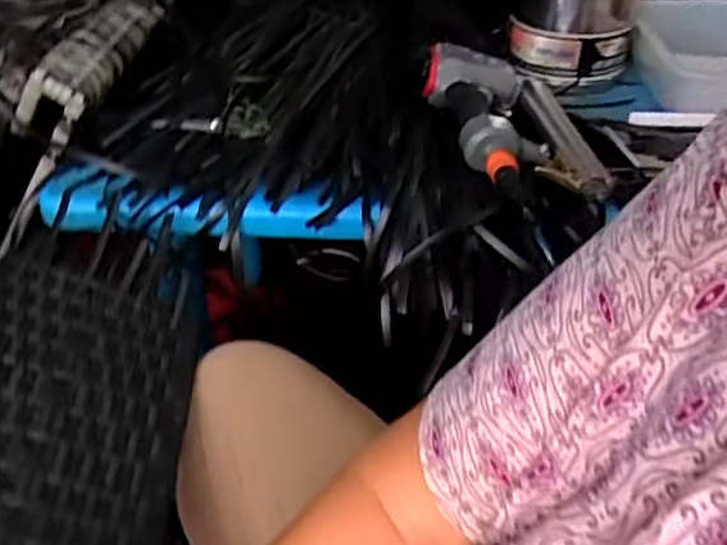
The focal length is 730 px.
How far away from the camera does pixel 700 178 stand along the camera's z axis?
0.23 metres

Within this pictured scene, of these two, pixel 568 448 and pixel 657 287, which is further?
pixel 568 448

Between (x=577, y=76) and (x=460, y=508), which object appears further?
(x=577, y=76)

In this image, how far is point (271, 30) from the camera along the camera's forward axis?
38.28 inches

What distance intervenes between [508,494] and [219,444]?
34.0 centimetres

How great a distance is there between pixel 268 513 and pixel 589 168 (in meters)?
0.45

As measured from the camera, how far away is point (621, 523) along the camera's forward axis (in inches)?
9.39

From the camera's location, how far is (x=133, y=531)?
0.49 metres

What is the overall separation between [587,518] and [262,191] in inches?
21.13

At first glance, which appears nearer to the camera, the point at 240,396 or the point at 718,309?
the point at 718,309

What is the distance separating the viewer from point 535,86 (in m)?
0.87

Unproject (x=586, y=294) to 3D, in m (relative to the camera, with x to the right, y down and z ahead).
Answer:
(0.074, 0.006, 0.262)

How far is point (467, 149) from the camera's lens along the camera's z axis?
74.9cm

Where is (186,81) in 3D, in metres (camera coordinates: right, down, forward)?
(-0.224, -0.242, 0.888)

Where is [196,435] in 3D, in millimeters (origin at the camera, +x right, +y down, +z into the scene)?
(-138, 131, 594)

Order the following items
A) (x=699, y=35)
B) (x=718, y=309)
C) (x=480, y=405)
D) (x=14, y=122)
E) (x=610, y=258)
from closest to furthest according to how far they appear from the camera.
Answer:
1. (x=718, y=309)
2. (x=610, y=258)
3. (x=480, y=405)
4. (x=14, y=122)
5. (x=699, y=35)

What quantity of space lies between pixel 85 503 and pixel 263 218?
1.102ft

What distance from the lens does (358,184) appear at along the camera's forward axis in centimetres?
73.9

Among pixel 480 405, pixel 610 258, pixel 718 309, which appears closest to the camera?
pixel 718 309

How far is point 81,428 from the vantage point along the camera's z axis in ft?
1.70

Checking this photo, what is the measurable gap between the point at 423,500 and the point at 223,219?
18.41 inches

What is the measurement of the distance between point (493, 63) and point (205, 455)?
1.796 feet

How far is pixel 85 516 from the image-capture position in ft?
1.55
